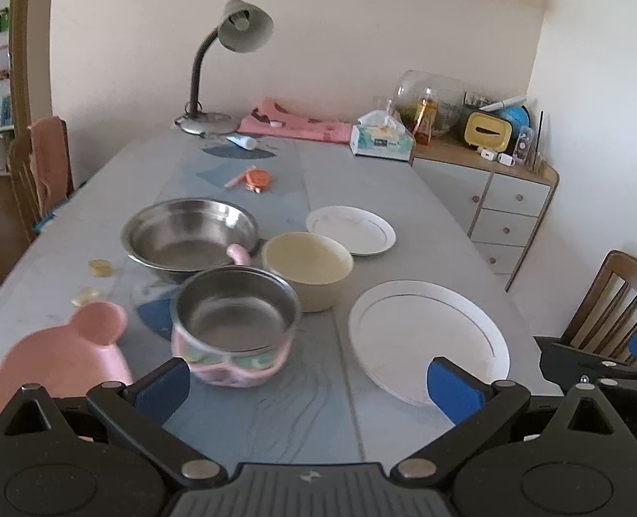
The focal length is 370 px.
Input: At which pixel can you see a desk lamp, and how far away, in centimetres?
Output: 247,32, 80.8 cm
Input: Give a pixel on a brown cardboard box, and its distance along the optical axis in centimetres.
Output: Not in this picture.
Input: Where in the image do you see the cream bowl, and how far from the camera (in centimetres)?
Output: 307,269, 50.2 cm
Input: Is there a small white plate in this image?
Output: Yes.
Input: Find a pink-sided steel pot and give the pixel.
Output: 234,323
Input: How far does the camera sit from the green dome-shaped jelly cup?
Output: No green dome-shaped jelly cup in view.
